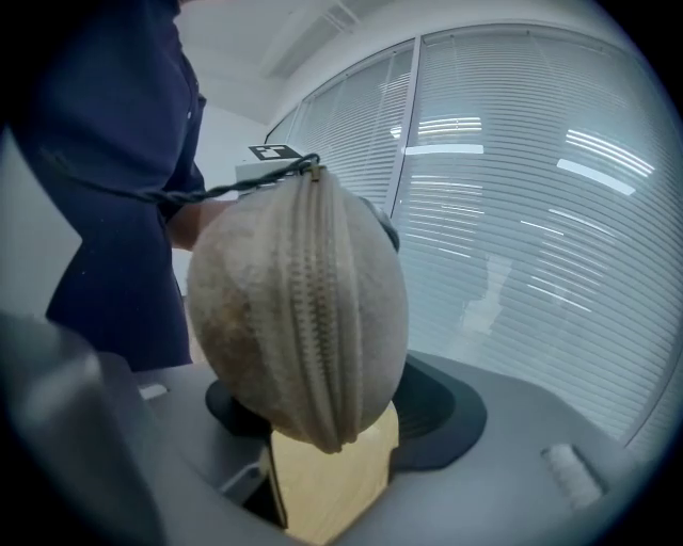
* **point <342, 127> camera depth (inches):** 27.5
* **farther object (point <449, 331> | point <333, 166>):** point <333, 166>
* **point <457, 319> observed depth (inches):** 14.5
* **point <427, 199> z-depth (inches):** 16.8
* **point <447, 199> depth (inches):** 15.2
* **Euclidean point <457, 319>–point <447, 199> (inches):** 13.0
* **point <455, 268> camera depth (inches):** 14.9
